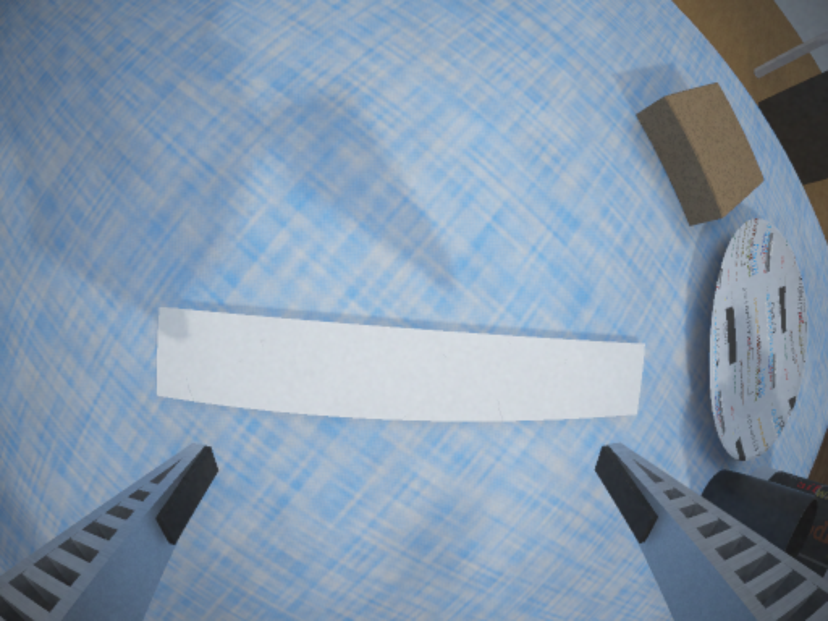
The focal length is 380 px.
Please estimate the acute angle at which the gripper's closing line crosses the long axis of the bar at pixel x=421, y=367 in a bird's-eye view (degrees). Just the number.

5

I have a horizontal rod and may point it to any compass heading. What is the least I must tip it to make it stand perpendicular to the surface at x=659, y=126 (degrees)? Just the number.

0

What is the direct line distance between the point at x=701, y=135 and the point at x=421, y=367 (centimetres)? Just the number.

15.9

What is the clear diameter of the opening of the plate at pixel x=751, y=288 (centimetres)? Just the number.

13.3

